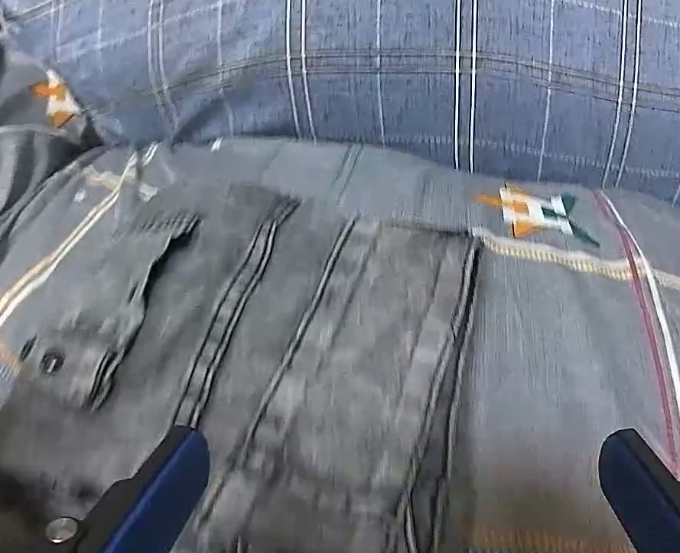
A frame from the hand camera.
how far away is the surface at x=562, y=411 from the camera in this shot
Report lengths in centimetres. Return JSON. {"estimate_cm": 22.3}
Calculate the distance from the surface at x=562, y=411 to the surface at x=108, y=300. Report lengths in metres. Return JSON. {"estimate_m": 0.245}
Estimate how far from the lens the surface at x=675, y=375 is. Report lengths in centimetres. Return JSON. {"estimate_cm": 23.0}
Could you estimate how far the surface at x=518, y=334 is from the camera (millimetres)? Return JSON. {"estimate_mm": 263}
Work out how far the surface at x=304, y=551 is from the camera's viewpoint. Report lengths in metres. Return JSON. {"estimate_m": 0.154}
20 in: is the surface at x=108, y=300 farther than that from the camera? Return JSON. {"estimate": false}
